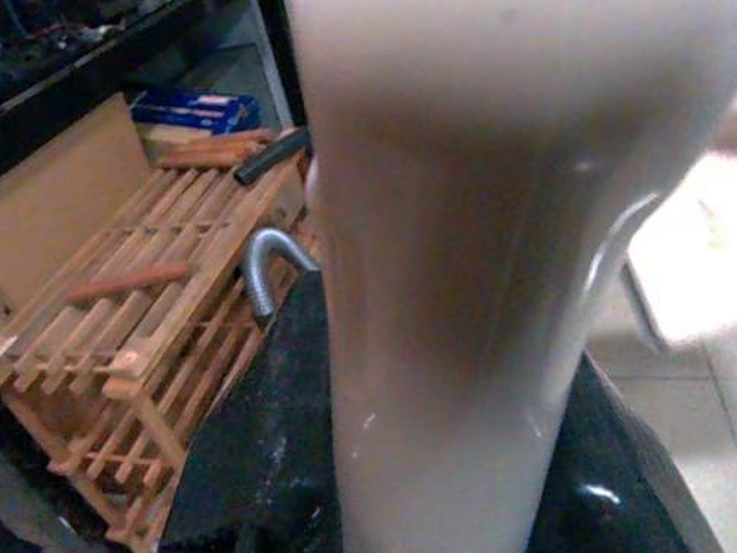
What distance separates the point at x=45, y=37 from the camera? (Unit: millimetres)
904 mm

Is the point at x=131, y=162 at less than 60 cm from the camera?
No

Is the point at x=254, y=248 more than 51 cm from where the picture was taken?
Yes

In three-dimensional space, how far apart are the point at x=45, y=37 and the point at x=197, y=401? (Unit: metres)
0.607 m

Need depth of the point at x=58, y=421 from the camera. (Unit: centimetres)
79.2 cm

